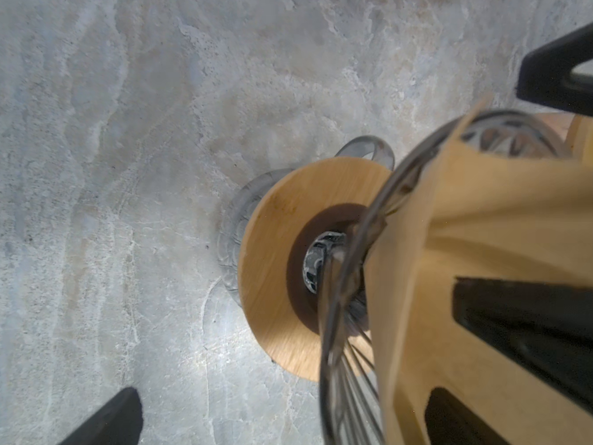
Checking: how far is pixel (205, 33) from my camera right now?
214 millimetres
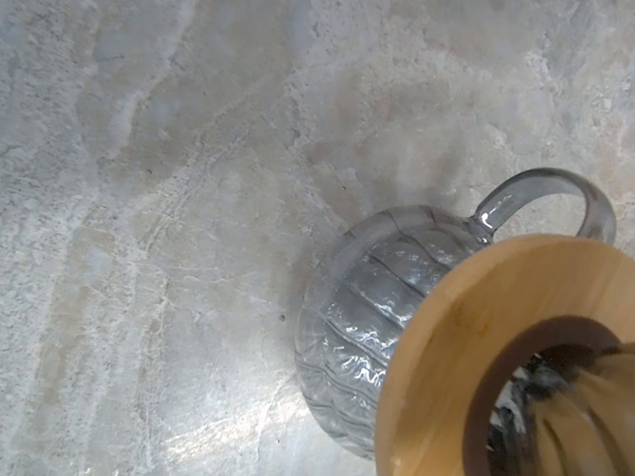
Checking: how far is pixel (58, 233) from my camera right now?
189 millimetres
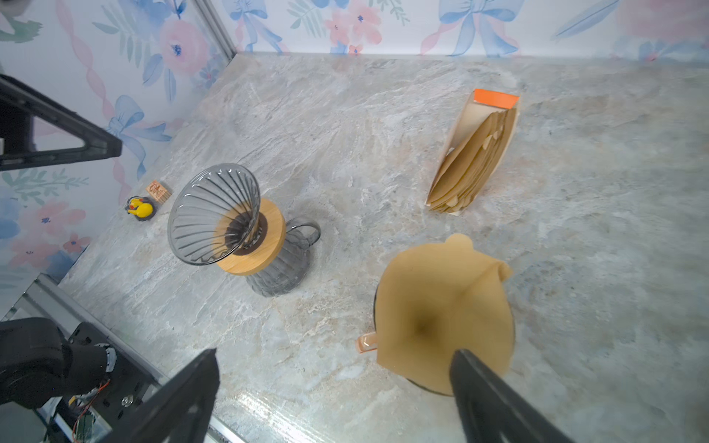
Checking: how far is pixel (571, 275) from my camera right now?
310 millimetres
